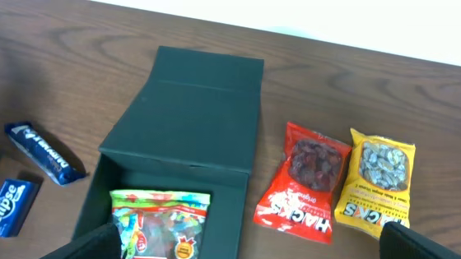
With y pointing up, when moving the mouse from the dark blue snack pack at <30, 142> to the red snack pack at <293, 209>, is the vertical offset positive or negative?
Negative
To push the red snack pack at <293, 209> closer to the blue Oreo pack at <13, 201>, which way in the camera image should the gripper shove it, right or left?
Left
If the arm must approach the dark blue snack pack at <30, 142> from the side without crossing over the yellow snack pack at <374, 202> in the image, should it come from the right or left?
Left
In a left-right flipped copy of this image, is the gripper to the right or left of the red snack pack at <293, 209>?
Right
In a top-to-bottom list of what's in the photo, would the dark blue snack pack at <30, 142> be placed ahead of the yellow snack pack at <374, 202>?
Yes
If a crop mistakenly cut the yellow snack pack at <374, 202> out of the photo, which half was removed, left or right?
Right
